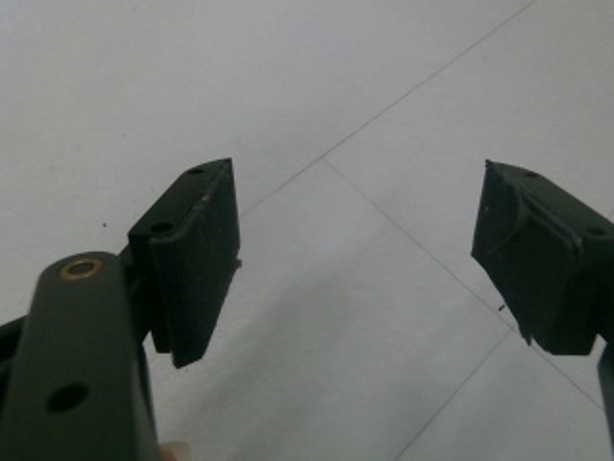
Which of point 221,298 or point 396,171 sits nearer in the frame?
point 221,298

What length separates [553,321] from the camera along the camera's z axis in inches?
3.12

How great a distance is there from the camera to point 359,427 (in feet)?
0.401

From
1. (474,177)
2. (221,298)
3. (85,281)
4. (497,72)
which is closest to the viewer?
(85,281)

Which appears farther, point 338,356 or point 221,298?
point 338,356

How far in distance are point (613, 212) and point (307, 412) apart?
5.22 inches

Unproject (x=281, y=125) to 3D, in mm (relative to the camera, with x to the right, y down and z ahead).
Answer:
(-11, -44, 175)

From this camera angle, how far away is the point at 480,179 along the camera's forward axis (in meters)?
0.159

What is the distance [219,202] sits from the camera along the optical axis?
10.0 centimetres

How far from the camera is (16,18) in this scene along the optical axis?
0.214 metres

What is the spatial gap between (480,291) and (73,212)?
150mm

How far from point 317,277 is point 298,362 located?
0.029 metres

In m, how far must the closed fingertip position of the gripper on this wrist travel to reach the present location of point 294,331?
0.049

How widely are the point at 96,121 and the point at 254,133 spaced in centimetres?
6.8

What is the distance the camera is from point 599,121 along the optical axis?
0.546ft

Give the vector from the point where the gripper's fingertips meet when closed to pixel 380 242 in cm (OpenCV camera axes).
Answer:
(1.6, 0.9, 4.2)

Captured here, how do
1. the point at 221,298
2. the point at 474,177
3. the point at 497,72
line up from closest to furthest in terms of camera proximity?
the point at 221,298
the point at 474,177
the point at 497,72

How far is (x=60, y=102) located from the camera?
0.187m

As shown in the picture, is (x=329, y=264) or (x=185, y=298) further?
(x=329, y=264)

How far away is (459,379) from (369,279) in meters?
0.042

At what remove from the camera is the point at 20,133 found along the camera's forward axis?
0.180m

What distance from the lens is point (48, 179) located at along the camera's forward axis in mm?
168

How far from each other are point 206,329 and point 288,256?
0.059 m

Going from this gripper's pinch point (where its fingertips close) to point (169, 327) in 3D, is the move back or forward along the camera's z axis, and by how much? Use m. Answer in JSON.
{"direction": "back", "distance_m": 0.022}

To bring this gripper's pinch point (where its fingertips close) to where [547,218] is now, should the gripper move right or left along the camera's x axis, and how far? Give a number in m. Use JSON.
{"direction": "right", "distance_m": 0.037}

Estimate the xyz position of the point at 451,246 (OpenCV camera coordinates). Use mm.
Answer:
(52, 6, 147)

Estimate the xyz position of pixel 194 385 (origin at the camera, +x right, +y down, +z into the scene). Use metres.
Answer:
(-0.034, 0.048, 0.130)
